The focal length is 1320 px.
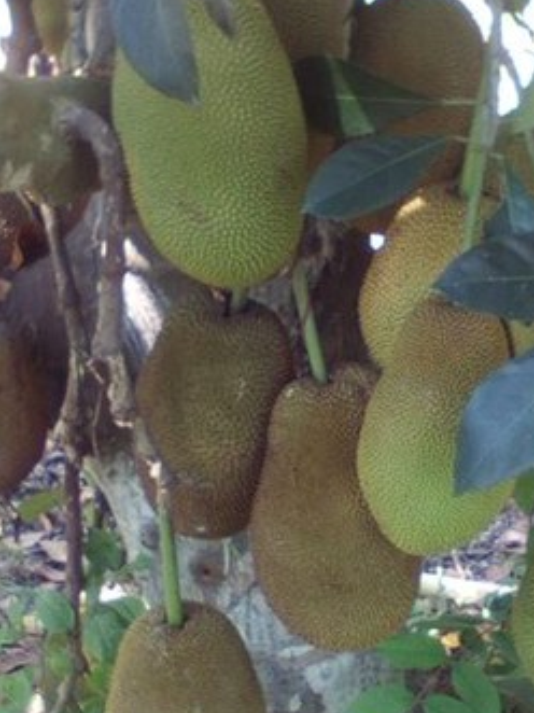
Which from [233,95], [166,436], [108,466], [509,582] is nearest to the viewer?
[233,95]

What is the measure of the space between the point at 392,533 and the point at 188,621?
0.21 metres

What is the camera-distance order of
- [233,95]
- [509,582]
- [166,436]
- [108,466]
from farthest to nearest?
[509,582] → [108,466] → [166,436] → [233,95]

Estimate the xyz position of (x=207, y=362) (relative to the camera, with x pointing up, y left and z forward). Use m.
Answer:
(0.00, 0.04, 0.90)

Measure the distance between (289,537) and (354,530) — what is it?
1.7 inches

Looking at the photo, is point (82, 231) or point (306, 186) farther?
point (82, 231)

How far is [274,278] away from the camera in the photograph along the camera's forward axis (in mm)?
948

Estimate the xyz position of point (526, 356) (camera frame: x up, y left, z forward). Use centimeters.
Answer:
(0, -13, 66)

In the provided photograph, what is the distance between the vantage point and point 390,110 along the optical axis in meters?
0.80

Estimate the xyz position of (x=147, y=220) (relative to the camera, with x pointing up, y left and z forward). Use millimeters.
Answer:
(82, 72, 801)

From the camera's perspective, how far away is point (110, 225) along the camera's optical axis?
2.48 ft

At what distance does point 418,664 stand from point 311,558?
0.22m

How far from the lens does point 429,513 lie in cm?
72

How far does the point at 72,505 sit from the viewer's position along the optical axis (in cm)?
96

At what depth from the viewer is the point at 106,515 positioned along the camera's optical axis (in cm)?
146

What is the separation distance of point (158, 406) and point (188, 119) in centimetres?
23

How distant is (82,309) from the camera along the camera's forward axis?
1029 mm

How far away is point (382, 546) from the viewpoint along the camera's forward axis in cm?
83

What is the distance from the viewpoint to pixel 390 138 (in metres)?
0.76

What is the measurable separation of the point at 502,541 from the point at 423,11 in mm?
1320

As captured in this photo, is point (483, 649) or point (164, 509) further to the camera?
point (483, 649)

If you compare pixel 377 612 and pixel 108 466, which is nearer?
pixel 377 612

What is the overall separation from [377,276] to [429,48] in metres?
0.19
